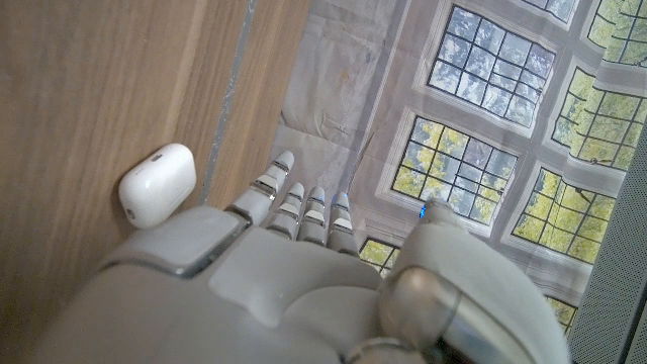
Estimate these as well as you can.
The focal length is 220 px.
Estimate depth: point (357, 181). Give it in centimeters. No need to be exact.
around 52 cm

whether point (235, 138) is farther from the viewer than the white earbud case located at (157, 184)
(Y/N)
Y

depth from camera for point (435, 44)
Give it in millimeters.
around 497 mm

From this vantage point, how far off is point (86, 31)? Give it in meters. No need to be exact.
around 0.10 m

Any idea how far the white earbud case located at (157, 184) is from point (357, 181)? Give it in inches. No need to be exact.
around 16 in

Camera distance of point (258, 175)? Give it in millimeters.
around 461 mm

